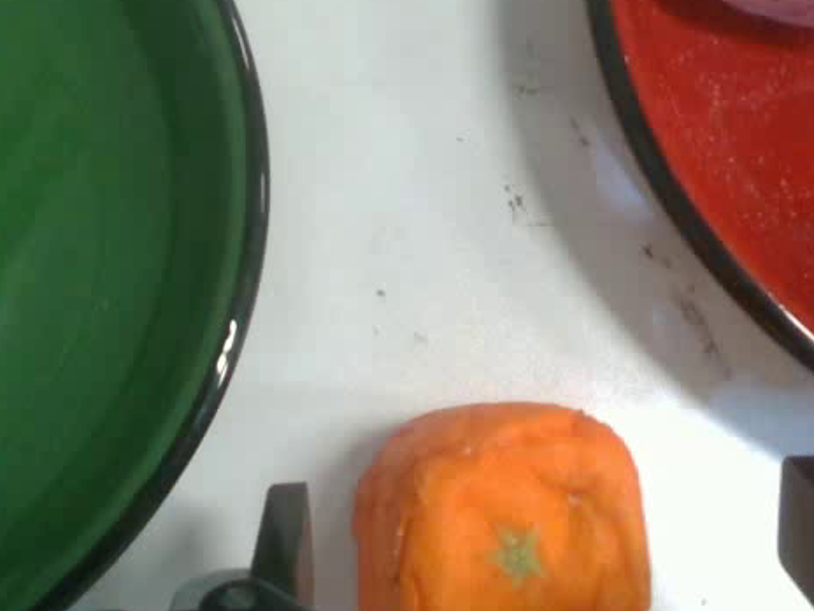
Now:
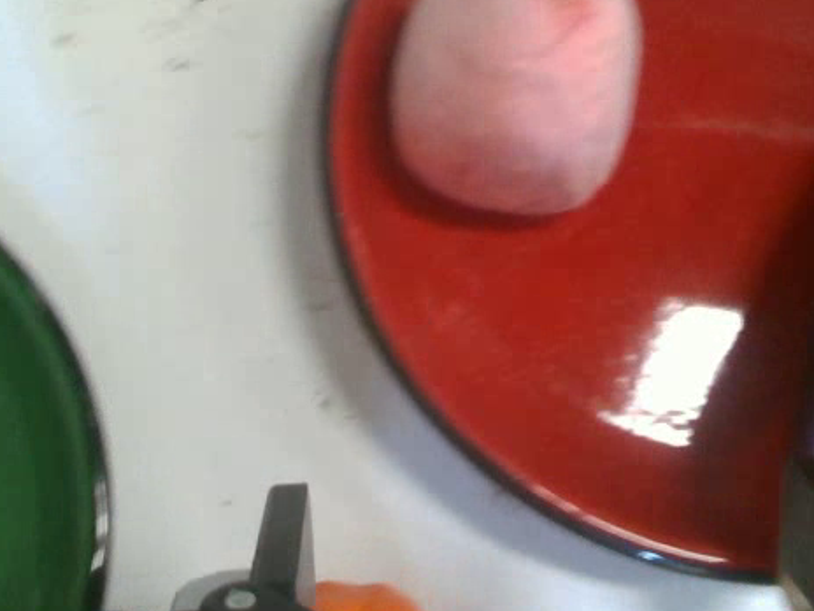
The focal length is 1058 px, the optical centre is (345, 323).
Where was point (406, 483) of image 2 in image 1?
[596, 315]
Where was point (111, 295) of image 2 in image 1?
[278, 22]
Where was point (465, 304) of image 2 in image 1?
[705, 118]
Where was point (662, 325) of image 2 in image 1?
out of view
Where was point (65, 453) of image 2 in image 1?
[213, 169]
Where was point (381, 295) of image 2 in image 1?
[637, 58]
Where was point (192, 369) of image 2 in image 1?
[360, 129]
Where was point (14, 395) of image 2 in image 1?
[154, 97]
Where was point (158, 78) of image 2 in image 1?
out of view
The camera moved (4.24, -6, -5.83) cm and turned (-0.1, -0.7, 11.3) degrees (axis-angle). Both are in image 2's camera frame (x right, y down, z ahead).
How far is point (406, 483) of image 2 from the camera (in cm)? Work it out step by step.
Same point in image 1: (596, 315)
Lens distortion: small
Corrected for the turn = (596, 315) rotated by (0.1, 0.7, -11.3) degrees = (603, 263)
Disparity in y = 263 − 483 = -220 px
Pixels from centre = 263 − 323 = -60 px
Depth = (focal length × move down − pixels from centre × move ahead) / disparity = (1058 × (-6) − (-60) × (-5.83)) / (-220) = (-6348 − 349.8) / (-220) = -6697.8 / (-220) = 30.4 cm
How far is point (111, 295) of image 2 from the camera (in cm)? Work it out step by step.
Same point in image 1: (278, 22)
Lens distortion: small
Corrected for the turn = (278, 22) rotated by (0.1, 0.7, -11.3) degrees = (233, 38)
Disparity in y = 38 − 295 = -257 px
Pixels from centre = 38 − 323 = -285 px
Depth = (focal length × move down − pixels from centre × move ahead) / disparity = (1058 × (-6) − (-285) × (-5.83)) / (-257) = (-6348 − 1661.55) / (-257) = -8009.55 / (-257) = 31.2 cm
